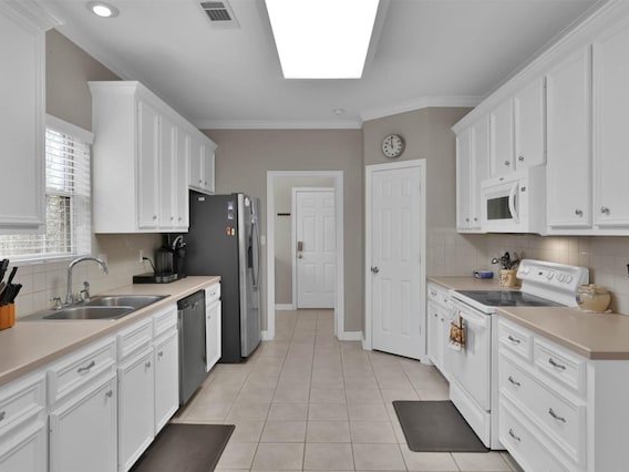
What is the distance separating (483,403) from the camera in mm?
2419

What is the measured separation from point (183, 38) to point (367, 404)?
302cm

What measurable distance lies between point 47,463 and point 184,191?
8.56 ft

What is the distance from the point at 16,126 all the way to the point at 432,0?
2.25 m

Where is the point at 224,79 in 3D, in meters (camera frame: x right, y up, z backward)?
(-0.80, 1.39, -3.43)

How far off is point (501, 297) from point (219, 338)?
263cm

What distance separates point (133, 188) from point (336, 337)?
3.10 meters

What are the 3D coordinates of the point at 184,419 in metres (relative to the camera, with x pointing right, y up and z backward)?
(-0.95, -1.34, -2.83)

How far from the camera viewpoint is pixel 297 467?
225 centimetres

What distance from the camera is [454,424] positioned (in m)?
2.68

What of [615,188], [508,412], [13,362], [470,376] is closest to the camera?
[13,362]

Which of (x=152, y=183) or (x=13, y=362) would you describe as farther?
(x=152, y=183)

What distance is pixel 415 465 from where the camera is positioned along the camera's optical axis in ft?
7.34

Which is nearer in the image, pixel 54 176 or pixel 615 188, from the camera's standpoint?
pixel 615 188

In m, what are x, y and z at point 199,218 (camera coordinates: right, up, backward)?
(-1.18, 0.18, -4.01)

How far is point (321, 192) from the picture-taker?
6600 millimetres

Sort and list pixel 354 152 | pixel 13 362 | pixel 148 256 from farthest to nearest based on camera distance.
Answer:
pixel 354 152
pixel 148 256
pixel 13 362

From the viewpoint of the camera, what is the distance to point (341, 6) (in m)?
2.00

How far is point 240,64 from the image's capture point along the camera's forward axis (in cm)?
312

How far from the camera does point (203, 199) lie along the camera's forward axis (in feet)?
13.2

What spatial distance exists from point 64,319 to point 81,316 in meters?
0.25

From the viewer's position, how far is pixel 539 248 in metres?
3.01
